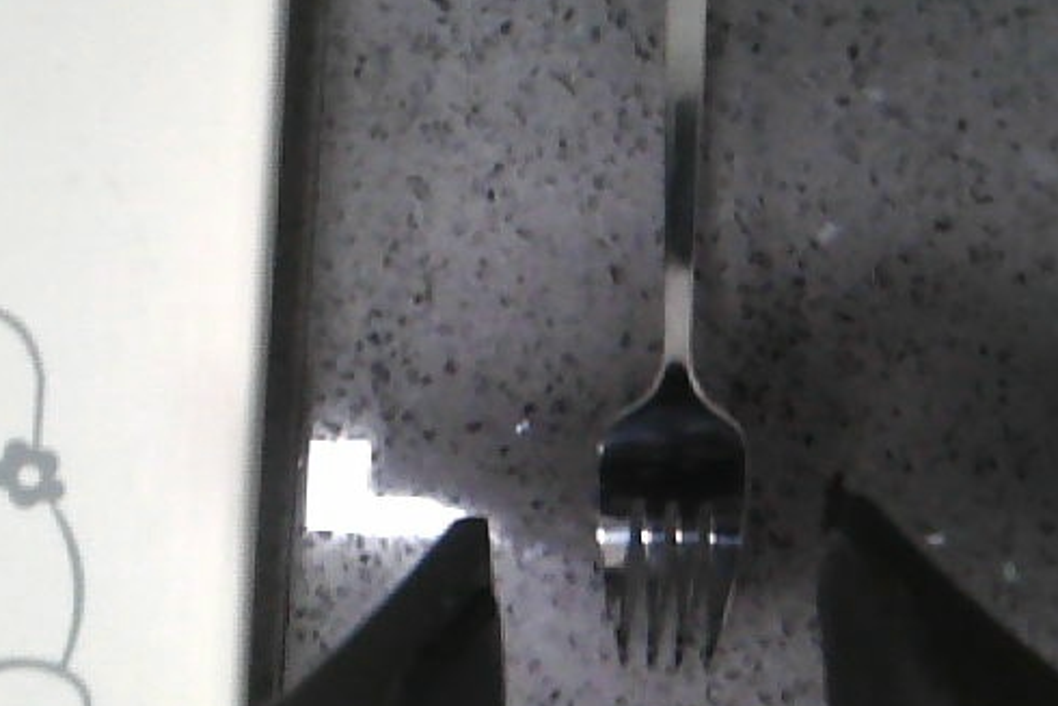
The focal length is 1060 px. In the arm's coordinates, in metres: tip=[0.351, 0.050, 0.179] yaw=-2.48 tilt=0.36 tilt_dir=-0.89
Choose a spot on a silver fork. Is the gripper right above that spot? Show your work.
Silver fork: pixel (670, 534)
Going straight down, the gripper lands at: (668, 494)
Error right in the image ≈ 0.000 m
Error up in the image ≈ -0.006 m
Image right, in the arm's axes = (cos(yaw), sin(yaw)) = (cos(-2.48), sin(-2.48)) = (-0.789, -0.614)
Image up, in the arm's axes = (-sin(yaw), cos(yaw)) = (0.614, -0.789)
Move = error right × image right + error up × image up = 0.000 × (-0.789, -0.614) + (-0.006) × (0.614, -0.789) = (-0.004, 0.005) m
Goal = tip + move = (0.351, 0.050) + (-0.004, 0.005) = (0.347, 0.055) m
Distance to move = √((-0.004)² + 0.005²) = 0.006 m
Lined up (within 0.02 m)? 0.006 < 0.02, so yes
